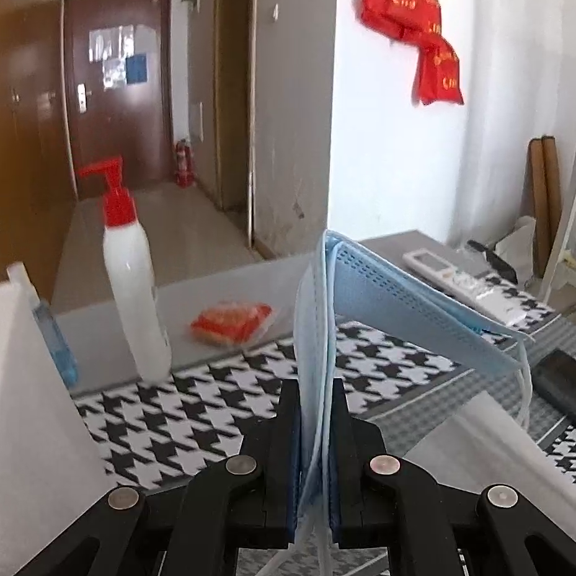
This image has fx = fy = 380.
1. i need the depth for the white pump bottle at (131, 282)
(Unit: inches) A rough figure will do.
11
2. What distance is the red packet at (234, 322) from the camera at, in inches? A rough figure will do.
15
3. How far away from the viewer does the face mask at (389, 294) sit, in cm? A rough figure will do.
13
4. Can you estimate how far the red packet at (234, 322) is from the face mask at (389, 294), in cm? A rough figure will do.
27
